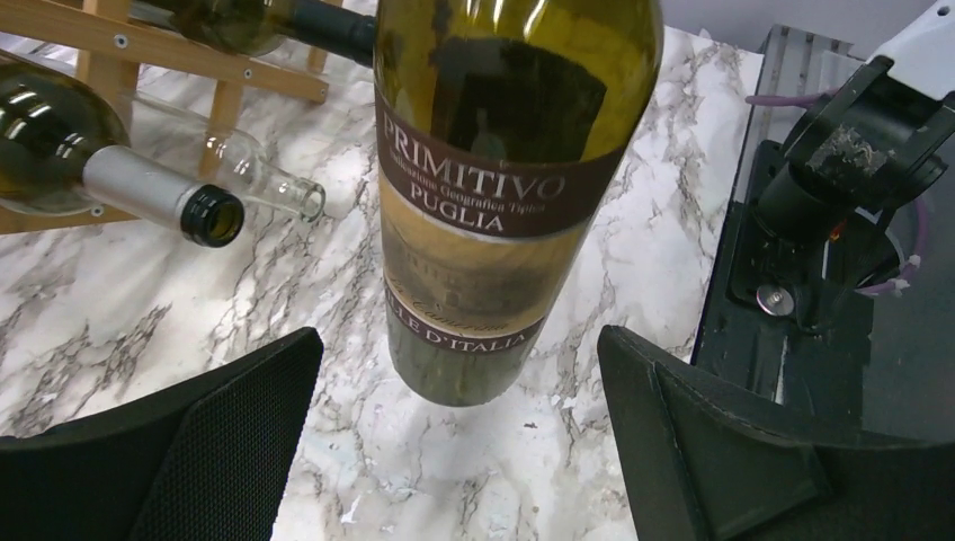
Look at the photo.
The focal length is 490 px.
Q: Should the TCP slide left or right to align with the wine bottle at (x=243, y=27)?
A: left
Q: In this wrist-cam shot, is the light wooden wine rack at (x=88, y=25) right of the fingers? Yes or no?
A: no
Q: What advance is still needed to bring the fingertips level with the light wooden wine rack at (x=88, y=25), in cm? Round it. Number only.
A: 19
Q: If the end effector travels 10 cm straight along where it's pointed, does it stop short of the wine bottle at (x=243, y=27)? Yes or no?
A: yes
